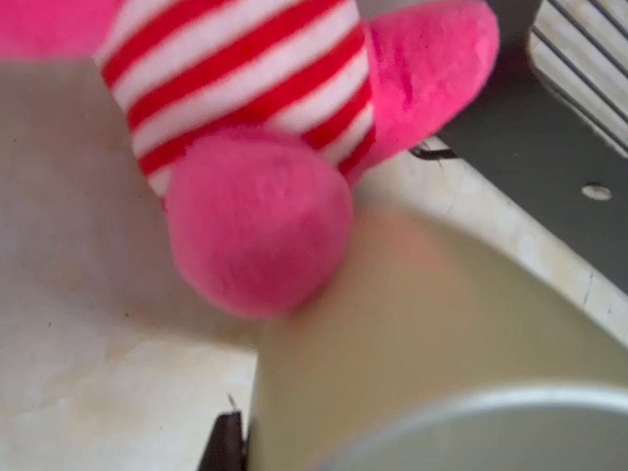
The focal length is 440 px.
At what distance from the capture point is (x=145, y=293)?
0.482 ft

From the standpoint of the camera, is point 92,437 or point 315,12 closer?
point 315,12

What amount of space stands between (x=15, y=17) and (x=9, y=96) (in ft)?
0.22

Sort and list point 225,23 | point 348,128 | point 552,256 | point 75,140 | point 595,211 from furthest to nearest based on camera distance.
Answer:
point 552,256 → point 595,211 → point 75,140 → point 348,128 → point 225,23

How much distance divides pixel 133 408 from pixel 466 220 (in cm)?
15.5

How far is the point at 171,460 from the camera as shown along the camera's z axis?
152mm

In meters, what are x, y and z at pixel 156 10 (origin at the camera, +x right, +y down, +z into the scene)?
(-0.034, -0.045, 0.086)

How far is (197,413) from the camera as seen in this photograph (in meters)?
0.16

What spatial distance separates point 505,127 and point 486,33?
0.04m

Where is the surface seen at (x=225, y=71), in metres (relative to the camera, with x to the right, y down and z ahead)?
(-0.019, -0.034, 0.091)

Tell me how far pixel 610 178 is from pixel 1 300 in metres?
0.20

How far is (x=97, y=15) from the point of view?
3.26 inches

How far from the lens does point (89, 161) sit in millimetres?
137

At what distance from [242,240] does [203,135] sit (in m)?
0.03

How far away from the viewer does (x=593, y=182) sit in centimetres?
15.7

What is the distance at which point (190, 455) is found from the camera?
0.15 metres

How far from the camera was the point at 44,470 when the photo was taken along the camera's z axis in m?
0.13

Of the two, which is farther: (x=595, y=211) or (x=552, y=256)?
(x=552, y=256)

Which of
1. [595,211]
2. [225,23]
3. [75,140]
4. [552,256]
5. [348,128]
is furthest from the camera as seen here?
[552,256]

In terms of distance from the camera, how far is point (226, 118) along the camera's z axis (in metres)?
0.09

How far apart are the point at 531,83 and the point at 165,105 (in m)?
0.10

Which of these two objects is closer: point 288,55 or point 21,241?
point 288,55

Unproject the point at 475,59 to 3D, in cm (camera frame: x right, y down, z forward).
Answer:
(4.3, -4.5, 12.1)
